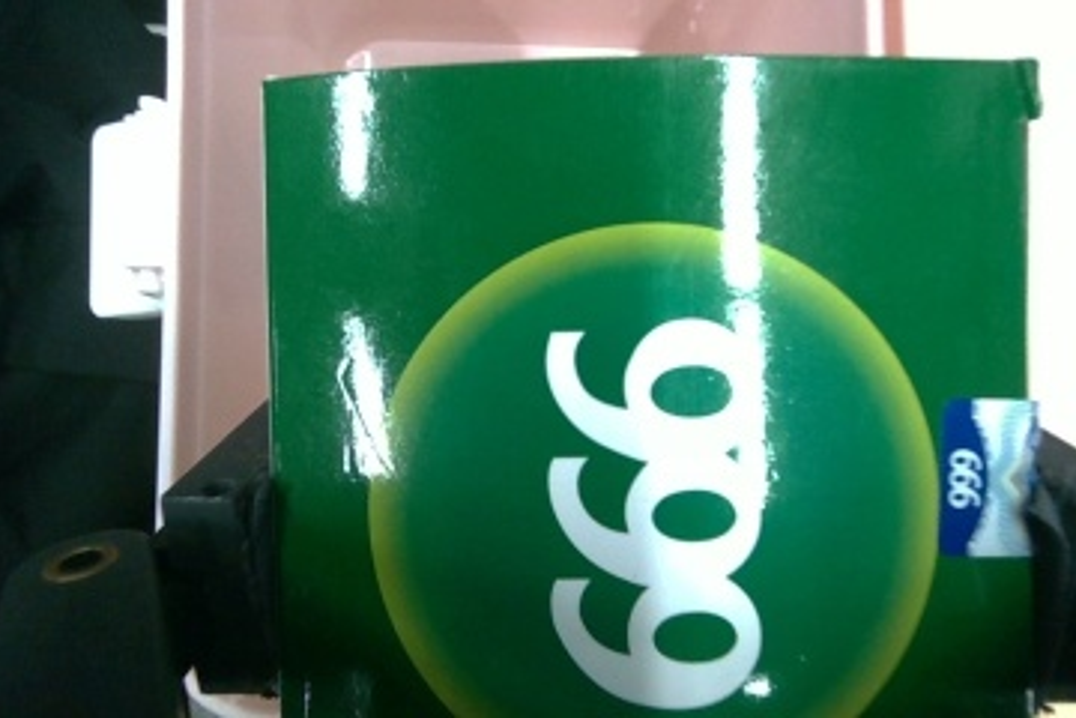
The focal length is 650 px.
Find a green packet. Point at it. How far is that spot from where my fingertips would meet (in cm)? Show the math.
Where the fingertips would meet: pixel (612, 396), depth ≈ 11.2 cm
Green packet: pixel (647, 273), depth ≈ 6.3 cm
Ahead = object depth − fingertip depth = 6.3 − 11.2 = -4.9 cm
Right of the fingertips ≈ 0.0 cm
Down from the fingertips ≈ -1.5 cm
Total distance = √(ahead² + right² + down²) = √((-4.9)² + 0.0² + (-1.5)²) = 5.1 cm
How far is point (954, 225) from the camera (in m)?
0.064
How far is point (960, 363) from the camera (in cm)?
6.5
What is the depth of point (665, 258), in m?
0.063
